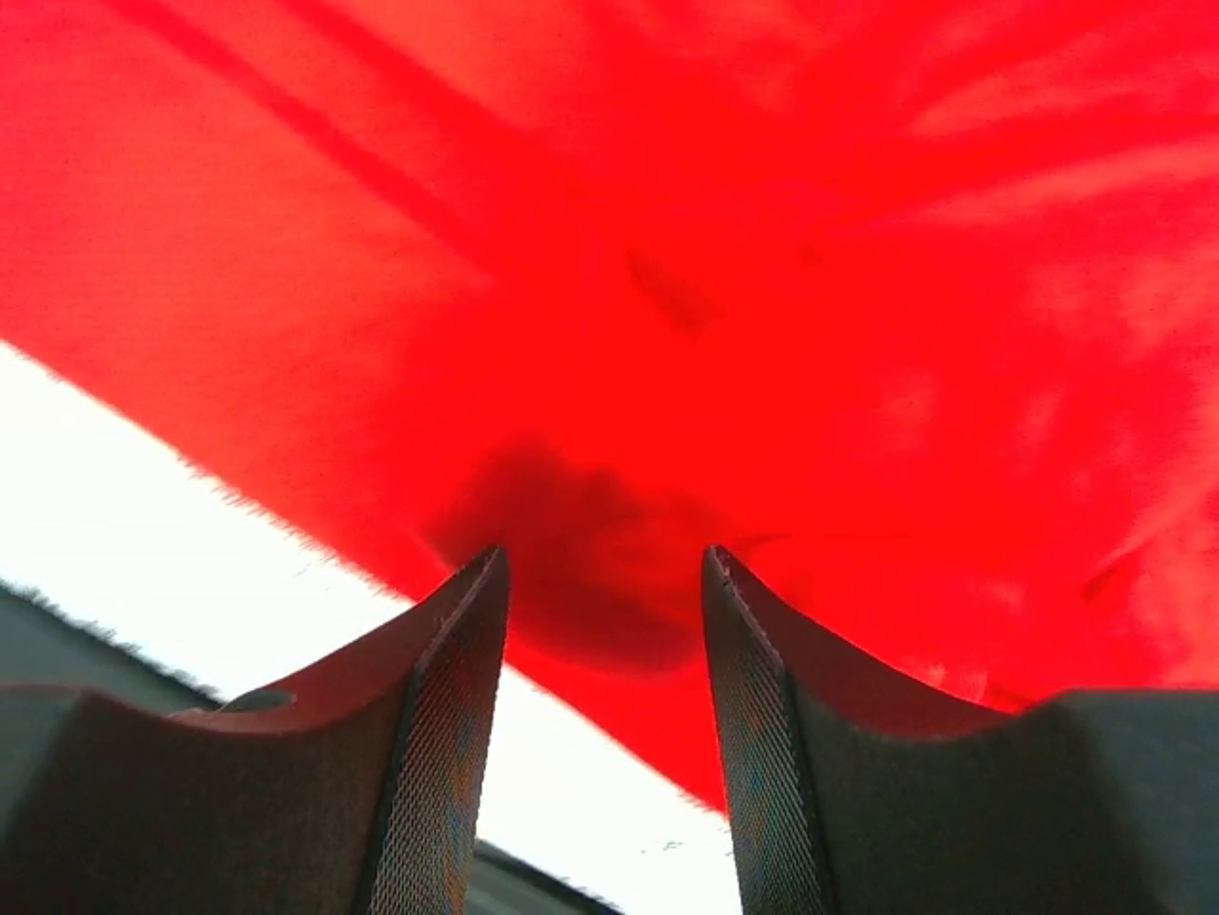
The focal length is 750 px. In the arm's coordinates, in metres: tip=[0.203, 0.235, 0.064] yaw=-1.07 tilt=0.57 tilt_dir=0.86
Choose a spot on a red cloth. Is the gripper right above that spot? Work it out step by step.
Red cloth: pixel (831, 290)
Spot straight below the gripper: (629, 512)
Offset right in the image ~ 0.040 m
Offset up in the image ~ 0.051 m
Image right, in the arm's axes = (cos(yaw), sin(yaw)) = (cos(-1.07), sin(-1.07)) = (0.480, -0.877)
Image up, in the arm's axes = (-sin(yaw), cos(yaw)) = (0.877, 0.480)
Move = offset right * image right + offset up * image up = 0.040 * (0.480, -0.877) + 0.051 * (0.877, 0.480) = (0.064, -0.011) m
Target = tip + move = (0.203, 0.235) + (0.064, -0.011) = (0.267, 0.224) m
Length of the move = sqrt(0.064**2 + (-0.011)**2) = 0.065 m
Lined up (within 0.02 m)? 0.065 >= 0.02, so no
